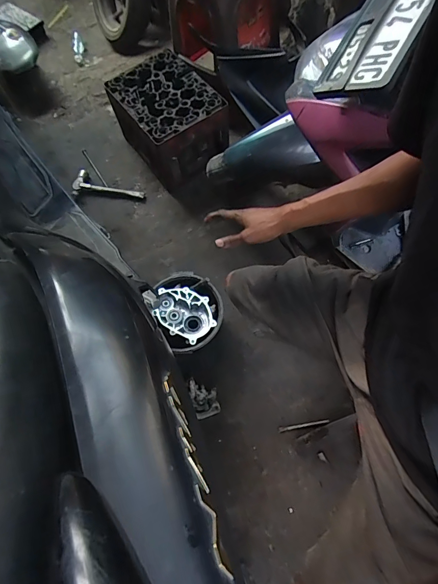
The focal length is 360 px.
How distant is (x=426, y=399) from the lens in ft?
1.430

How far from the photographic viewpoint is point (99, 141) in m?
1.532

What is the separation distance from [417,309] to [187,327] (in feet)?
2.504

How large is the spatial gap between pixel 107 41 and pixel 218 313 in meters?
1.800

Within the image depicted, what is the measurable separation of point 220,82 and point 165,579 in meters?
1.426

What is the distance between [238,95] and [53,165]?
2.653 feet

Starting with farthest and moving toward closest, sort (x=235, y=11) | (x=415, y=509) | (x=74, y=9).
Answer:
(x=74, y=9), (x=235, y=11), (x=415, y=509)

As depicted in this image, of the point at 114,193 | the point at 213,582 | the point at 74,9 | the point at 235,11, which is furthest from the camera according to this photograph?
the point at 74,9

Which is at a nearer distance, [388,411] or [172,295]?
[388,411]

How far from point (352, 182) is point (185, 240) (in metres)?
0.869

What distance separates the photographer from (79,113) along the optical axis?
1652 millimetres

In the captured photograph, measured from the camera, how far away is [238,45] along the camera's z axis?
1.220 meters

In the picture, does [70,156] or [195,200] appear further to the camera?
[70,156]

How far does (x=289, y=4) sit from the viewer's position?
4.100 ft

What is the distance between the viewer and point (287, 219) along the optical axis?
0.548m

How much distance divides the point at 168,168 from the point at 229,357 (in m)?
0.759

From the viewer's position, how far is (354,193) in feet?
1.583

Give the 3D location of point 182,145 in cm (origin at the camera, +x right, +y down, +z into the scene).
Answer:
(-13.0, -52.5, 124.5)

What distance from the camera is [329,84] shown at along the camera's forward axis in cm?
57.2

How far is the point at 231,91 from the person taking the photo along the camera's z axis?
50.72 inches

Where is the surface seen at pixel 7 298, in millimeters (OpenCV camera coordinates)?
(-201, 5, 334)

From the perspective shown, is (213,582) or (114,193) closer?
(213,582)

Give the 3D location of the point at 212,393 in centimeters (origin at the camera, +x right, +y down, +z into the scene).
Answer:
(-2.0, 29.1, 105.7)
